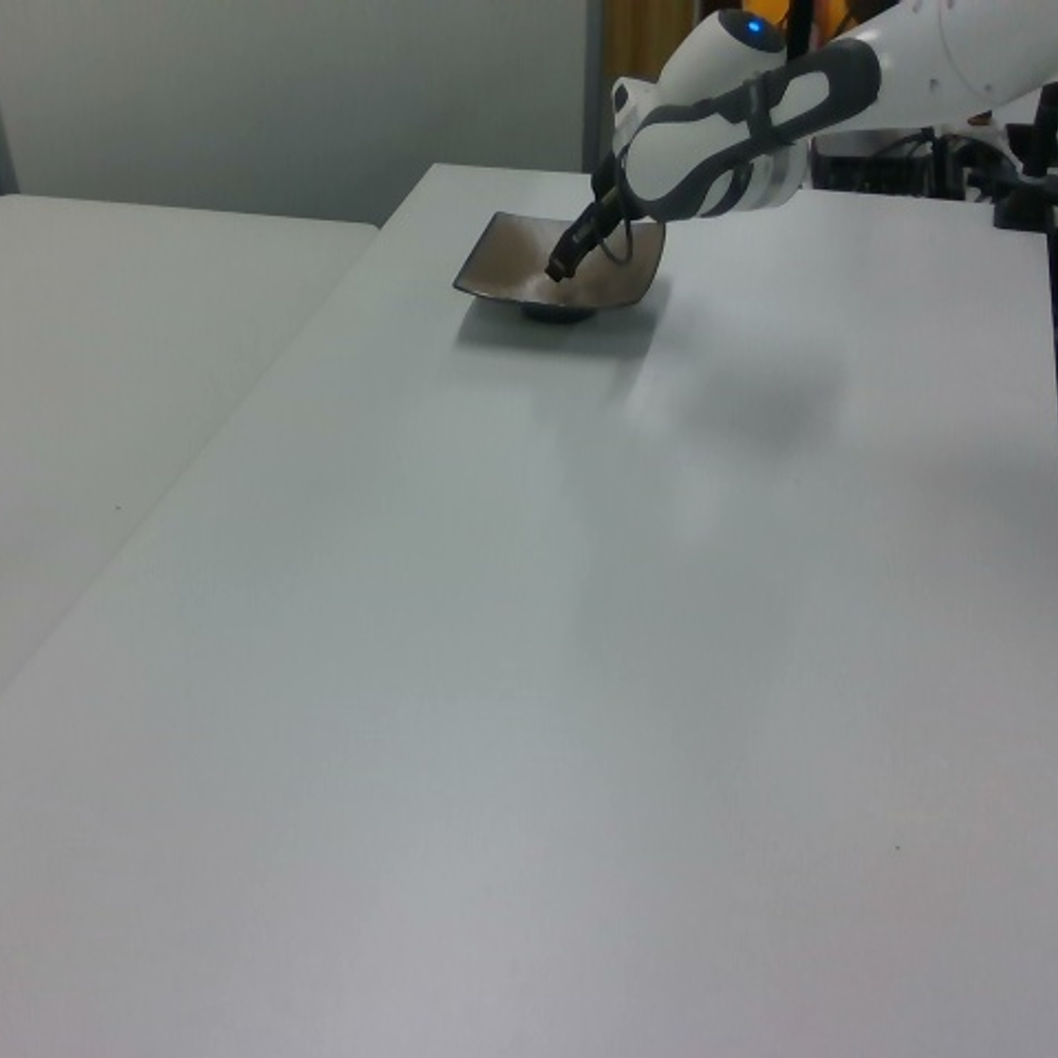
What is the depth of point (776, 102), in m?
1.109
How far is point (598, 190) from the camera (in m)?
1.405
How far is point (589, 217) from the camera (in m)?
1.423
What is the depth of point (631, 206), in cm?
139.4
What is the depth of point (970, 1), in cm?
100.1
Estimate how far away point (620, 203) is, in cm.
139.5
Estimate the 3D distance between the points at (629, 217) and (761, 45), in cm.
23.1
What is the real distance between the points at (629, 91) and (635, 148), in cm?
18.3
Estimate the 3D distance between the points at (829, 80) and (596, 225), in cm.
37.2
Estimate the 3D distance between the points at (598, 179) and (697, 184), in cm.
22.9
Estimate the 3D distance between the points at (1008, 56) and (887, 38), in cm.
9.4
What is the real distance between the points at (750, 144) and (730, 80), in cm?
13.9
